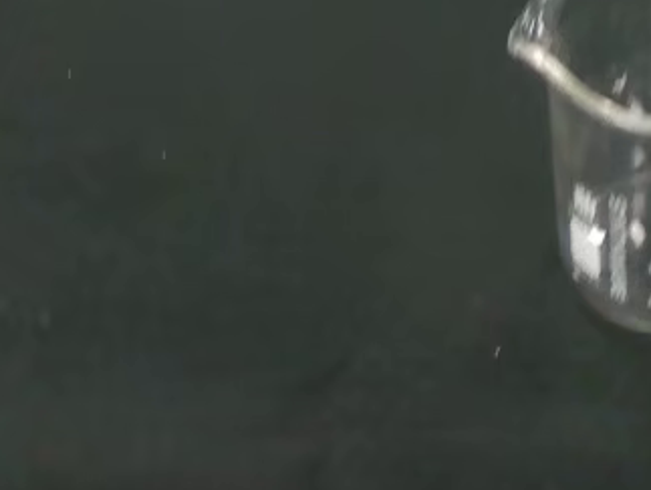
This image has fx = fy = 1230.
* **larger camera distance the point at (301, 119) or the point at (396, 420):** the point at (301, 119)
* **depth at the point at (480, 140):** 15.7 inches
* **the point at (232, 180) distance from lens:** 16.0 inches
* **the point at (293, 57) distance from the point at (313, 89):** 0.7 inches
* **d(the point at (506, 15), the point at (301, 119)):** 3.3 inches
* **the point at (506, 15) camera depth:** 16.9 inches
